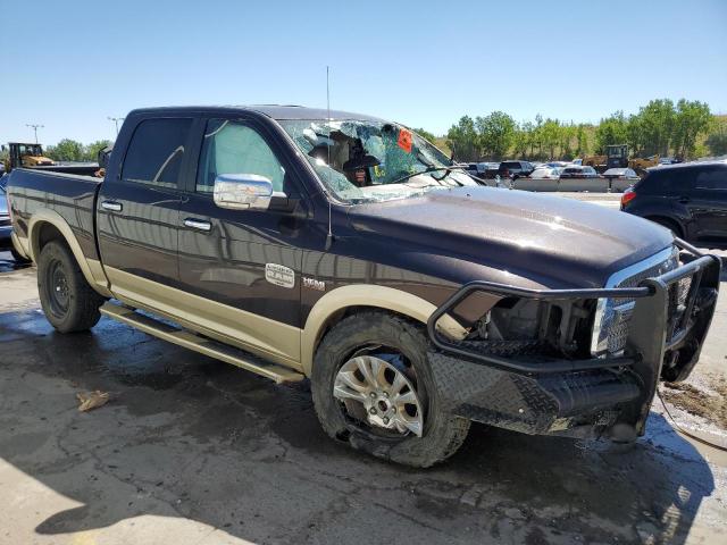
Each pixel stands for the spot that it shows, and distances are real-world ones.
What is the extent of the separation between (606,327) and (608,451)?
45.1 inches

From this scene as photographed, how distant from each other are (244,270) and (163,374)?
1.58 m

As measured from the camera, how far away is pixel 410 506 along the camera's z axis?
2.91m

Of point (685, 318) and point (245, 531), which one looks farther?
point (685, 318)

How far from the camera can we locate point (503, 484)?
3.12 m

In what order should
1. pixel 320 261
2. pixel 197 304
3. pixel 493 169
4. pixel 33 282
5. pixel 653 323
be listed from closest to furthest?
pixel 653 323 < pixel 320 261 < pixel 197 304 < pixel 33 282 < pixel 493 169

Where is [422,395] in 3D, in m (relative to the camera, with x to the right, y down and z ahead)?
(0.29, 0.61, 3.00)

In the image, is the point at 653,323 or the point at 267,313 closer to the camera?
the point at 653,323

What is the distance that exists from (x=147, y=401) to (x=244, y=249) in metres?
1.41

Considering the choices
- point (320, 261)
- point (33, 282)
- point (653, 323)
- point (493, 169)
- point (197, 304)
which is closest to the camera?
point (653, 323)

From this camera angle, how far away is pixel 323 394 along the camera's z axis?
3.39m

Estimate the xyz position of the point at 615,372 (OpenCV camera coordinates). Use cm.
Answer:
(114, 46, 277)

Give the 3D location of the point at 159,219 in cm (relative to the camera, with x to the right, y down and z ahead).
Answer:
(-140, -36, 419)

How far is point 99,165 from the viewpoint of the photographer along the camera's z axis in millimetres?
6406

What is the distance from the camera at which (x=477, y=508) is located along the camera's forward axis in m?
2.90

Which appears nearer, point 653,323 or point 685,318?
point 653,323

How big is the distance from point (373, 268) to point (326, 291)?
0.34m

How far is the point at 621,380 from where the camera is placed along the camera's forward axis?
273 cm

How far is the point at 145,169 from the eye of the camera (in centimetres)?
447

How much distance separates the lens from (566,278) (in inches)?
104

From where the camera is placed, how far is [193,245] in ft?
12.9

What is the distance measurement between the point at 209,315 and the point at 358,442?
136cm

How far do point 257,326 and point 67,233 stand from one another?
245cm
